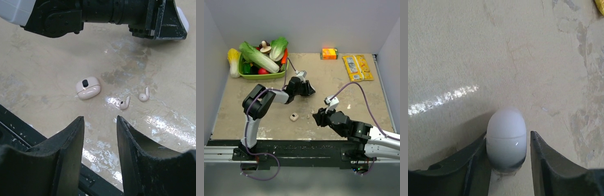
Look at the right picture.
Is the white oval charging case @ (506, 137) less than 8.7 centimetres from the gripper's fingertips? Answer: yes
